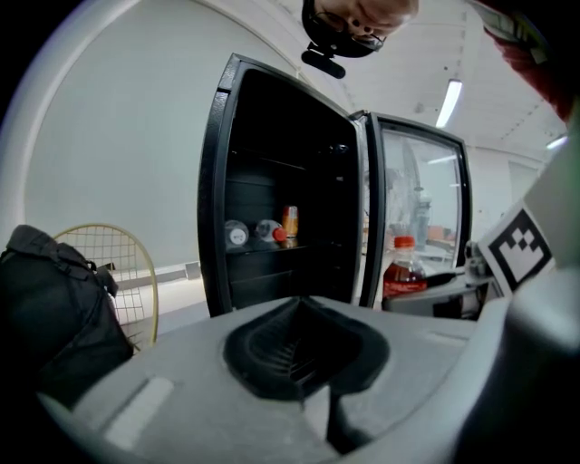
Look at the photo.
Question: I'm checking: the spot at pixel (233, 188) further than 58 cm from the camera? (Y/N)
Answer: N.

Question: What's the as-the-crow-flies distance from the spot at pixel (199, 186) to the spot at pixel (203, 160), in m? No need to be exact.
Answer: That's roughly 0.04 m.

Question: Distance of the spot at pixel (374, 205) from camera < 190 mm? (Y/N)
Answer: N.

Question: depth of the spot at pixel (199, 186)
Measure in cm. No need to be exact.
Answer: Roughly 16 cm from the viewpoint.

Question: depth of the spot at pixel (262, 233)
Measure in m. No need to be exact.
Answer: It's roughly 0.43 m from the lens.

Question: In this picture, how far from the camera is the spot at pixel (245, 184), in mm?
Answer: Somewhere near 470 mm.

